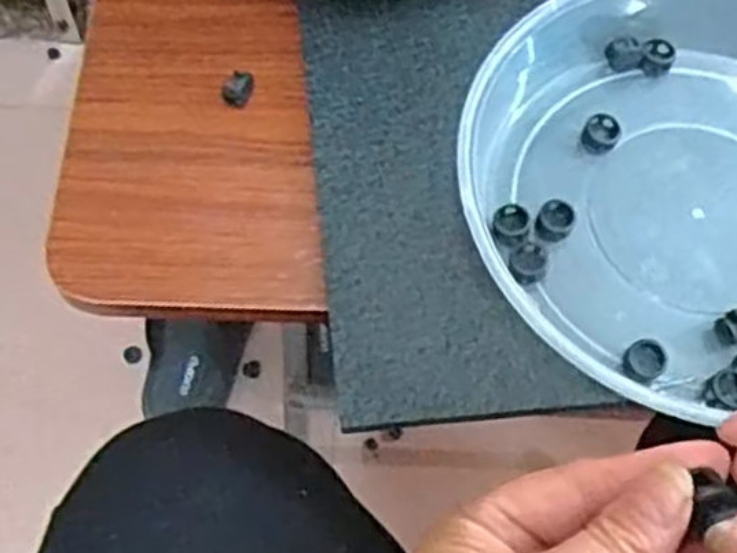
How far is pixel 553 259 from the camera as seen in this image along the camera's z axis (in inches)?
17.31

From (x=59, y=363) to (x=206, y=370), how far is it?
17.7 cm

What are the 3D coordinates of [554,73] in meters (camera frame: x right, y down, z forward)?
(0.097, -0.106, 0.501)

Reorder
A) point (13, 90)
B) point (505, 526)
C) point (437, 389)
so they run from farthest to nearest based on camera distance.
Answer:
point (13, 90) → point (437, 389) → point (505, 526)

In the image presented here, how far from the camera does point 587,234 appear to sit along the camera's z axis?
0.446 metres

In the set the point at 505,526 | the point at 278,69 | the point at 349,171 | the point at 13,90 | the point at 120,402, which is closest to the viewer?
the point at 505,526

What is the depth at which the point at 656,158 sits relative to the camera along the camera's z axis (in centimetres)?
46.8

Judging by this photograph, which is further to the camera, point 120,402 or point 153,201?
point 120,402

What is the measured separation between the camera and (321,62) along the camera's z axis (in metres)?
0.504

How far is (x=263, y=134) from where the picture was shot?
496mm

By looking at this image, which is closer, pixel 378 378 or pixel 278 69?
pixel 378 378

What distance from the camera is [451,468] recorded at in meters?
0.978

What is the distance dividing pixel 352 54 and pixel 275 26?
5.4 cm

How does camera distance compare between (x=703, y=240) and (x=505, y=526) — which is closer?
(x=505, y=526)

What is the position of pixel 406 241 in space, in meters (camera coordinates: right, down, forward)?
(0.018, -0.016, 0.447)

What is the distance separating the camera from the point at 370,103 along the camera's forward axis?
48.9 cm

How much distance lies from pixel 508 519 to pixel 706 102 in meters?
0.294

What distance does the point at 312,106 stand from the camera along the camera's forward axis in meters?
0.490

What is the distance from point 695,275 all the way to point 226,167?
0.764 feet

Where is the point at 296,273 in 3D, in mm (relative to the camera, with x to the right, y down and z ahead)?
(-33, -2, 448)

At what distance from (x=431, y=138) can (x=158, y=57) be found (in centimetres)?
16.2

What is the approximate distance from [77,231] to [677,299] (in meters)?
0.284

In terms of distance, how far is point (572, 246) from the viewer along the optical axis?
0.443 meters
